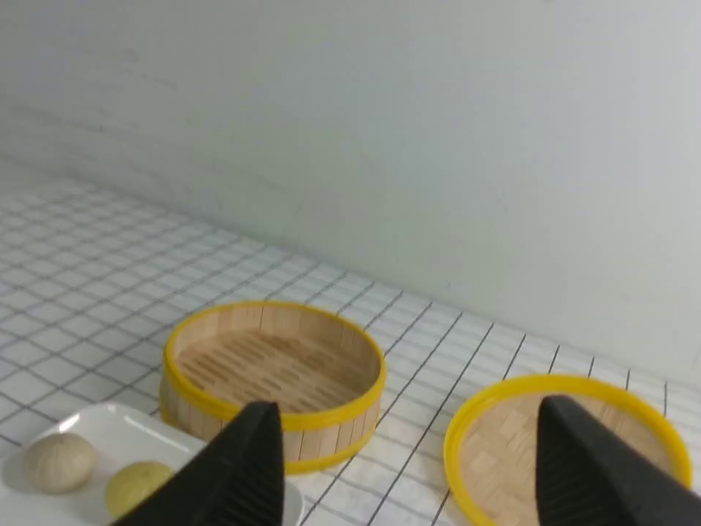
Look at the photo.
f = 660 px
- nearer to lens (the spot at (407, 136) / the spot at (685, 51)): The spot at (685, 51).
- nearer to lens (the spot at (322, 229) / the spot at (609, 371)): The spot at (609, 371).
- nearer to lens (the spot at (440, 97) / the spot at (225, 214)): The spot at (440, 97).
- distance from camera to the spot at (161, 443): 24 inches.
- the spot at (322, 229) → the spot at (609, 371) length: 19 inches.
- the spot at (161, 443) to the spot at (407, 136) straight line: 21 inches.
- true distance the spot at (440, 97) to the spot at (685, 51): 12 inches.
